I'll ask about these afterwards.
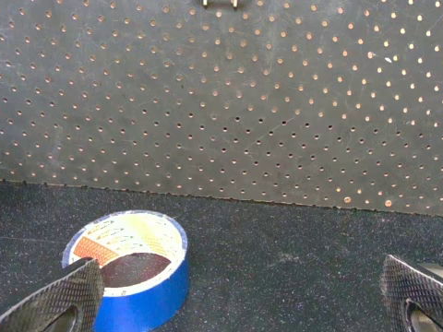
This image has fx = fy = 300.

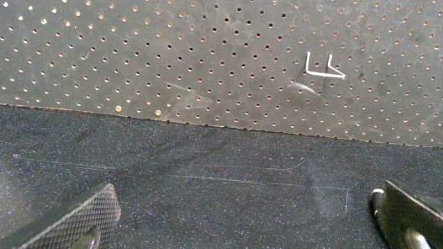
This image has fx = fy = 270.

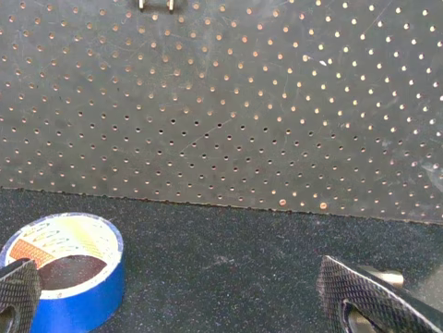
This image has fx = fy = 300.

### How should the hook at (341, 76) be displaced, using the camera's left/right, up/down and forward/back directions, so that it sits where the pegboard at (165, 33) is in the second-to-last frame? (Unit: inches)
left 8 in, up 2 in, back 0 in

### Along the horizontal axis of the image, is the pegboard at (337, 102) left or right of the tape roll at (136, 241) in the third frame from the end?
right

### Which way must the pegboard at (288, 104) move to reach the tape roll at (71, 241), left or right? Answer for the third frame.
left

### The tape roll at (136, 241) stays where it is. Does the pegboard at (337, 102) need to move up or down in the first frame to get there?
down

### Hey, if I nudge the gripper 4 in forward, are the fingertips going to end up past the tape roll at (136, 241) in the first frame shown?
no

